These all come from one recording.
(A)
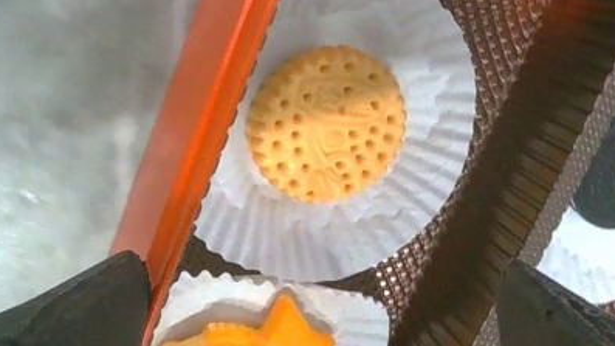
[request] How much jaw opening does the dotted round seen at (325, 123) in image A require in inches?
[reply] 1.9 inches
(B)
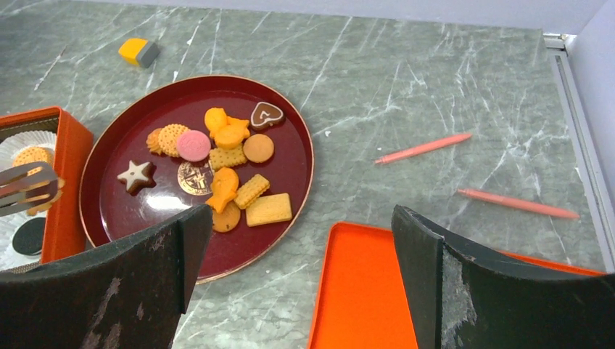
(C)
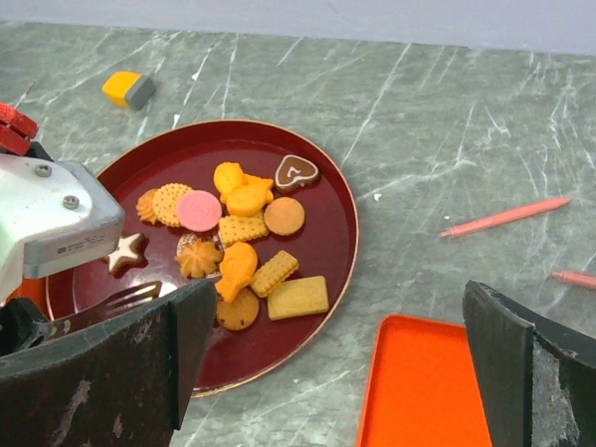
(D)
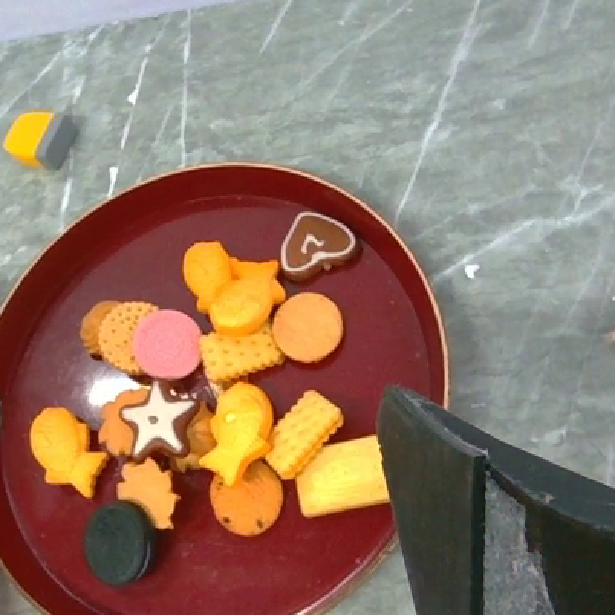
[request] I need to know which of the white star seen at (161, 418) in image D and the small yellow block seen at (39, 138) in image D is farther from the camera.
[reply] The small yellow block
